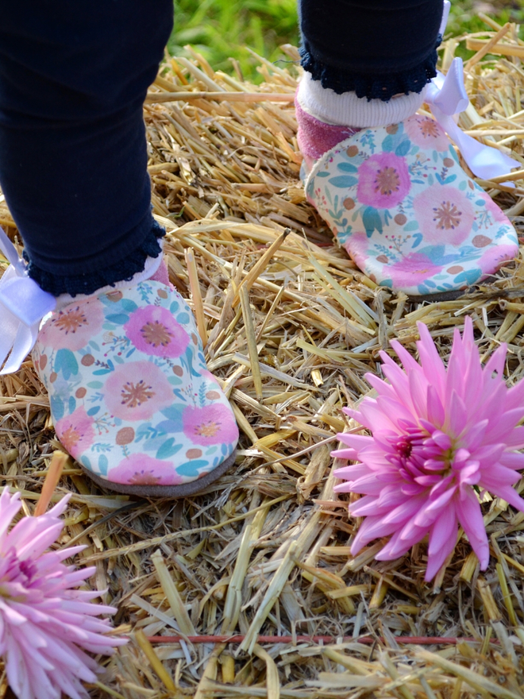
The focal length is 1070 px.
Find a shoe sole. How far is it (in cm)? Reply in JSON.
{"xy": [165, 489], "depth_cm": 39.7}
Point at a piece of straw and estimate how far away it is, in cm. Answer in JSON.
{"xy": [251, 341], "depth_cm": 45.0}
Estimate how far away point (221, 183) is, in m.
0.548
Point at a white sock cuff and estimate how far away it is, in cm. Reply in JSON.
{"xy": [354, 106], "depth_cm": 47.1}
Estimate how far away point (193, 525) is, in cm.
40.1
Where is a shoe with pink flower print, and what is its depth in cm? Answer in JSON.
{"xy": [136, 392], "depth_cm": 41.5}
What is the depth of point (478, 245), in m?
0.476
